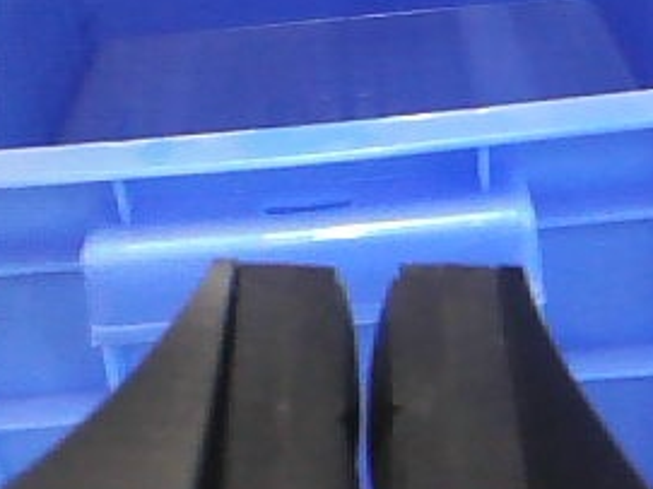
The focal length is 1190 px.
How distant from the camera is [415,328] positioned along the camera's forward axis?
0.104 metres

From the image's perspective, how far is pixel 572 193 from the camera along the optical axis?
279 mm

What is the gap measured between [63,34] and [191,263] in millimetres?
387

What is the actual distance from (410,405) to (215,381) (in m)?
0.015

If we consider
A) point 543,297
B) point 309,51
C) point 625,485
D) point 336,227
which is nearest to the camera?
point 625,485

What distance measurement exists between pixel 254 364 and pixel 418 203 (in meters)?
0.178

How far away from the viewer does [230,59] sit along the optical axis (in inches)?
26.08

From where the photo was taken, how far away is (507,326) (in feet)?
0.344

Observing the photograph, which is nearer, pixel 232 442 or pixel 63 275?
pixel 232 442

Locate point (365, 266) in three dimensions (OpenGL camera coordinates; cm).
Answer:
(0.9, -0.5, -27.9)

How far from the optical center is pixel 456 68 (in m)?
0.630

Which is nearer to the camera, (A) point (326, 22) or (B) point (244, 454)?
(B) point (244, 454)

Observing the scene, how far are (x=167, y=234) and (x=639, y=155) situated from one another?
110 millimetres

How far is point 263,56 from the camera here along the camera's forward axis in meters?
0.659

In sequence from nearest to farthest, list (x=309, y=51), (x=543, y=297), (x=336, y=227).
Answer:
1. (x=336, y=227)
2. (x=543, y=297)
3. (x=309, y=51)

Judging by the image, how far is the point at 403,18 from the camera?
68.4 centimetres

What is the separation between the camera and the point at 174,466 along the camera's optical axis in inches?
3.34

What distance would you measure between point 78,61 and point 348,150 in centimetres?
41.9

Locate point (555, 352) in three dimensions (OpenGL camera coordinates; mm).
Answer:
(20, -9, -106)

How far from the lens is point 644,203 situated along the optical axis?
0.926ft

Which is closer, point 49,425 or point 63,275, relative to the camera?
point 63,275

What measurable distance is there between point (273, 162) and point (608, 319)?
0.321 feet

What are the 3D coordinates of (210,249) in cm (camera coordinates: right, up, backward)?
(-2.6, -0.1, -27.3)
